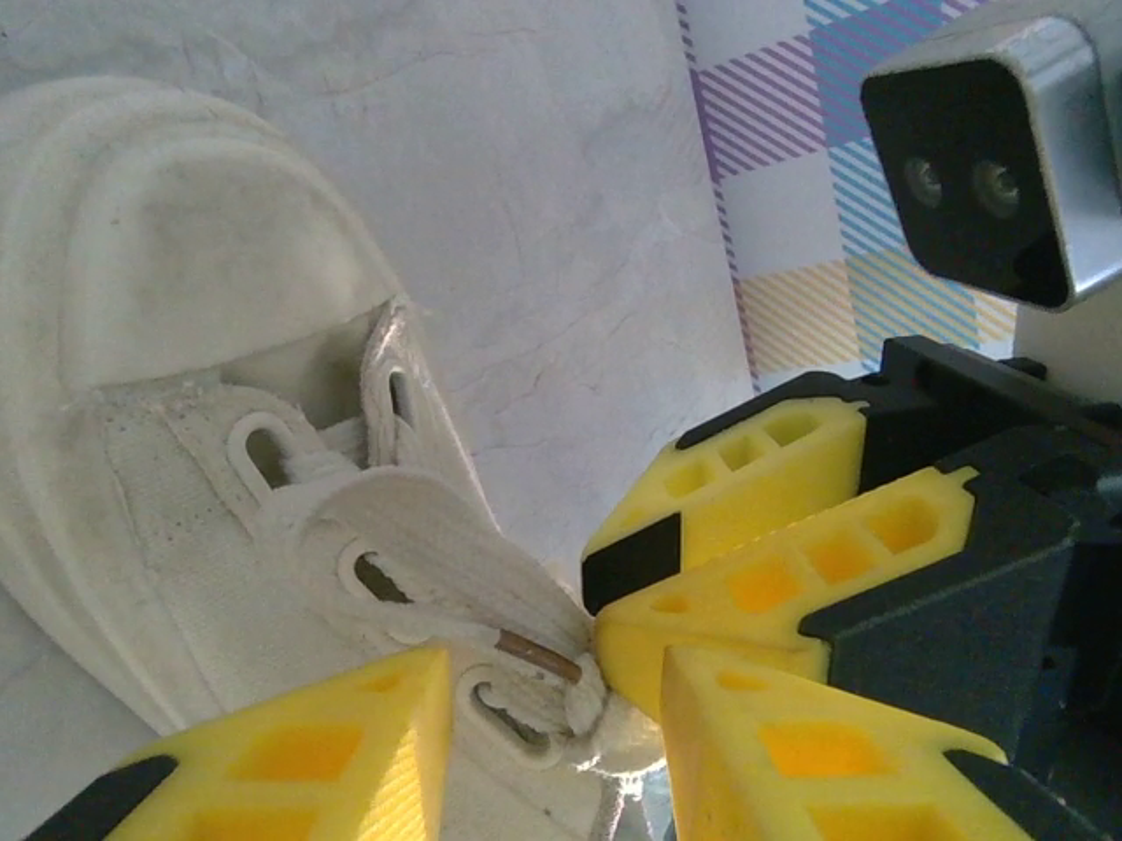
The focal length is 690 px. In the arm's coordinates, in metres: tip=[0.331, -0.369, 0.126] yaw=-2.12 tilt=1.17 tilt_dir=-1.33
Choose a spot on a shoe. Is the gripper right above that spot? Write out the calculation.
Shoe: pixel (242, 507)
Going straight down, the gripper lands at: (288, 667)
Offset right in the picture ≈ -0.012 m
Offset up in the picture ≈ 0.027 m
Picture right, in the arm's axes = (cos(yaw), sin(yaw)) = (cos(-2.12), sin(-2.12)) = (-0.522, -0.853)
Picture up, in the arm's axes = (-sin(yaw), cos(yaw)) = (0.853, -0.522)
Move = offset right × picture right + offset up × picture up = -0.012 × (-0.522, -0.853) + 0.027 × (0.853, -0.522) = (0.029, -0.004) m
New position = tip + move = (0.331, -0.369) + (0.029, -0.004) = (0.360, -0.373) m
Distance to move = √(0.029² + (-0.004)²) = 0.029 m
Lined up (within 0.02 m)? 0.029 ≥ 0.02, so no
